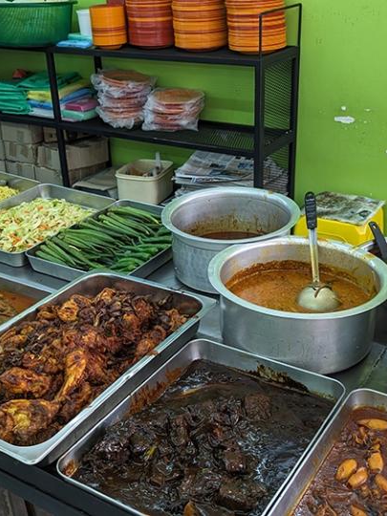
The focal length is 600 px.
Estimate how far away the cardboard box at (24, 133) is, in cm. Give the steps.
Endpoints: (1, 131), (43, 136)
Real size ≈ 32.3 cm
Size in the image = √((43 - 1)² + (136 - 131)²) = 42 px
Depth = focal length × real size / size in the image = 600 × 32.3 / 42 = 461.4 cm
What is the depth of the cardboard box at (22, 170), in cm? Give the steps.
Endpoints: (5, 166), (35, 172)
Real size ≈ 23.8 cm
Size in the image = √((35 - 5)² + (172 - 166)²) = 31 px
Depth = focal length × real size / size in the image = 600 × 23.8 / 31 = 460.6 cm
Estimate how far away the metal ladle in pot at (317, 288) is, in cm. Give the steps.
Endpoints: (312, 192), (311, 312)
Real size ≈ 33.2 cm
Size in the image = √((312 - 311)² + (312 - 192)²) = 120 px
Depth = focal length × real size / size in the image = 600 × 33.2 / 120 = 166.0 cm
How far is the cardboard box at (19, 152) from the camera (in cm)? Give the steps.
Endpoints: (4, 151), (37, 154)
Real size ≈ 25.7 cm
Size in the image = √((37 - 4)² + (154 - 151)²) = 33 px
Depth = focal length × real size / size in the image = 600 × 25.7 / 33 = 467.3 cm
